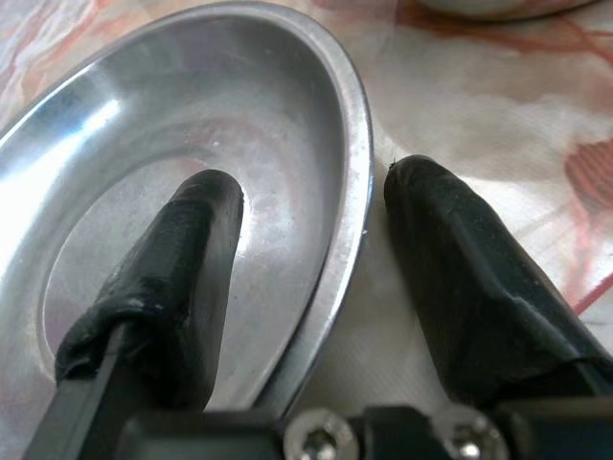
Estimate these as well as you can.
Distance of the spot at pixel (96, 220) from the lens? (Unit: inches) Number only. 6.3
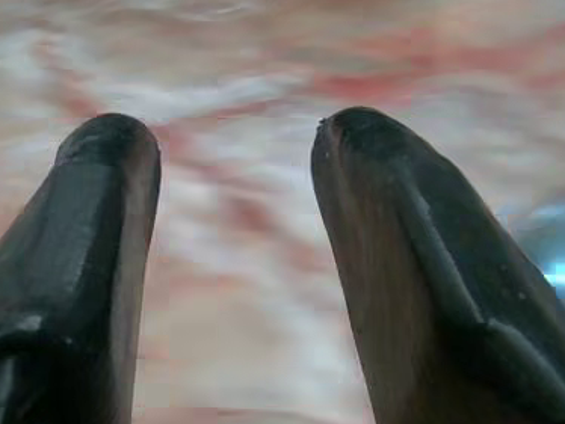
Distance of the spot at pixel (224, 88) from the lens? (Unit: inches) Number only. 14.0
